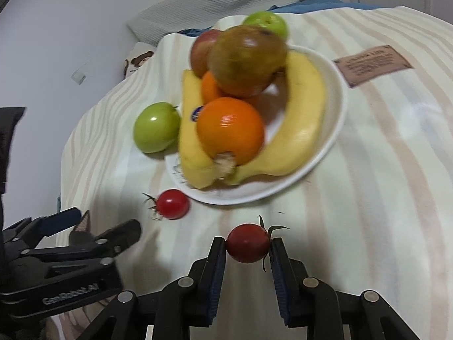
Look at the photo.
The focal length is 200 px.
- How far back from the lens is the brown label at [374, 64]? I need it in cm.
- 13.7 centimeters
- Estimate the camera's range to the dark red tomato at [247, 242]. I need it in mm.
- 111 millimeters
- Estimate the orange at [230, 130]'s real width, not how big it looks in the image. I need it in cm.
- 4.8 centimeters
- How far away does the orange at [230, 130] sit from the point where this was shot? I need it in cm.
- 13.0 centimeters
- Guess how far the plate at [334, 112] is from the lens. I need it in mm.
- 136 millimeters
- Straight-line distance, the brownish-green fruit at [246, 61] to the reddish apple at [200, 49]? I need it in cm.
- 9.2 centimeters
